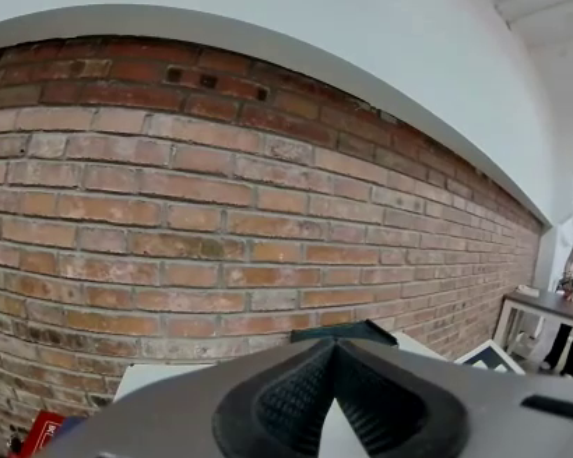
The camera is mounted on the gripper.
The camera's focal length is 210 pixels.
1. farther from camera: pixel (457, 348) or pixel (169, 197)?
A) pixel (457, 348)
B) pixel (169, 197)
A) pixel (457, 348)
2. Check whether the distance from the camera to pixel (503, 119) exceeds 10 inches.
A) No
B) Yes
B) Yes
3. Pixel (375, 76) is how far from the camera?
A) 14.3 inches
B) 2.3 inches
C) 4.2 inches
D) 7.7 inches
A) 14.3 inches
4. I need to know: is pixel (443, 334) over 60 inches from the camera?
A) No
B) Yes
A) No
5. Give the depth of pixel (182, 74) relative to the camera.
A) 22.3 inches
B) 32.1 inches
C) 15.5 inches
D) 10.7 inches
C) 15.5 inches
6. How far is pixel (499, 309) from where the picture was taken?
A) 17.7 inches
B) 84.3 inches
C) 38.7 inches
C) 38.7 inches
